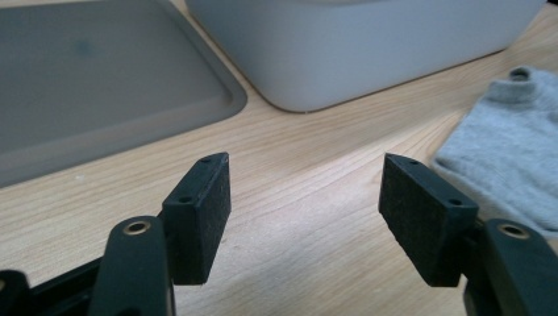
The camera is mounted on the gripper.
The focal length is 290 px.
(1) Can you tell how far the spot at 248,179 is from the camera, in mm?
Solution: 155 millimetres or so.
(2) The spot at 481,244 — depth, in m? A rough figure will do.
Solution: Its depth is about 0.06 metres.
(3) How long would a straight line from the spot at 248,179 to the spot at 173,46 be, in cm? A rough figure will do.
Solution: Estimated: 16 centimetres.
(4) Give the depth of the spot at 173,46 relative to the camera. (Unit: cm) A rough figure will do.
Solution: Approximately 25 centimetres.
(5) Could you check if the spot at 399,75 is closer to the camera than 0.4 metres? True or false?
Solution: true
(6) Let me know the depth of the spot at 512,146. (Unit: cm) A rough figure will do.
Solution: It's 18 centimetres away.
